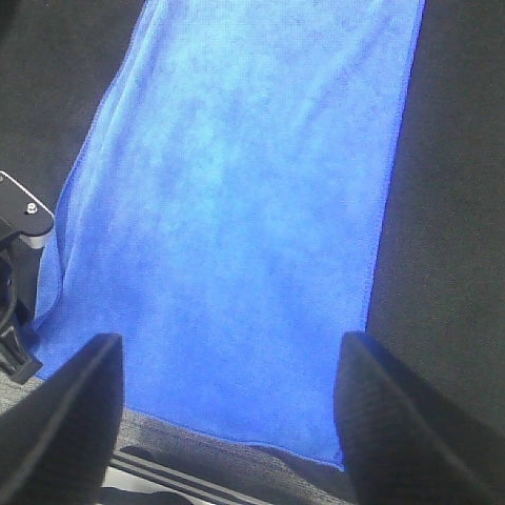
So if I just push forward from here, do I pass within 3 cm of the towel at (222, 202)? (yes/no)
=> No
